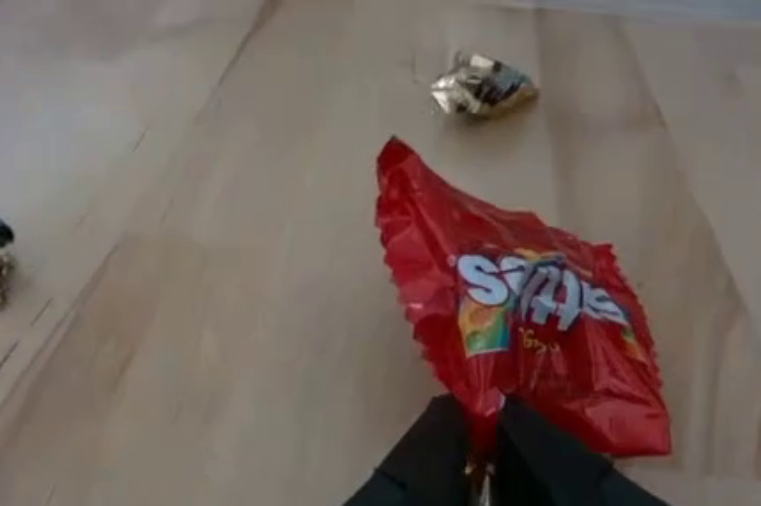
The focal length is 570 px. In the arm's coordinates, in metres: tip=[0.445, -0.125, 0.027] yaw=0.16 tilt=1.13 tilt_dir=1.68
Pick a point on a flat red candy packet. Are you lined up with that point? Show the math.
Flat red candy packet: pixel (540, 322)
Going straight down, the gripper lands at: (467, 423)
Gap right in the picture ≈ 0.011 m
Gap up in the picture ≈ 0.009 m
Picture right, in the arm's axes = (cos(yaw), sin(yaw)) = (cos(0.16), sin(0.16)) = (0.987, 0.159)
Picture up, in the arm's axes = (-sin(yaw), cos(yaw)) = (-0.159, 0.987)
Move = gap right × picture right + gap up × picture up = 0.011 × (0.987, 0.159) + 0.009 × (-0.159, 0.987) = (0.009, 0.011) m
Target = tip + move = (0.445, -0.125) + (0.009, 0.011) = (0.454, -0.114) m
Length of the move = √(0.009² + 0.011²) = 0.014 m
Lined up (within 0.02 m)? 0.014 < 0.02, so yes
